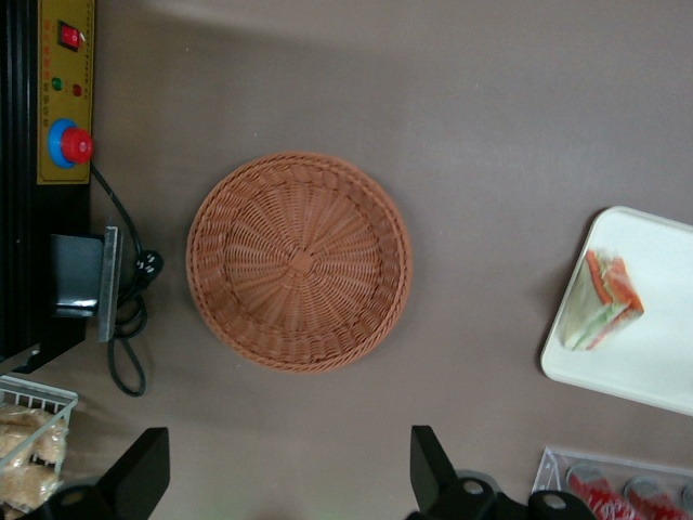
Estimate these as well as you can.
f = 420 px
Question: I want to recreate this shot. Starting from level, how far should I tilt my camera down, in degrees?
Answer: 79°.

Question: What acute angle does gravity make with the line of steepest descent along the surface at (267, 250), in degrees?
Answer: 90°.

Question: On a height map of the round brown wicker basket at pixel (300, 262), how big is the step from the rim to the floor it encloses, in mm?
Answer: 45 mm.

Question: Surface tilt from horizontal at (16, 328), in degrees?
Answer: 64°.

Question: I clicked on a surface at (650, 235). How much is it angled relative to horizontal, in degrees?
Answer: 0°.

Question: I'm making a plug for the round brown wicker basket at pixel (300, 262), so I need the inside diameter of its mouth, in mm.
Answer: 274 mm.

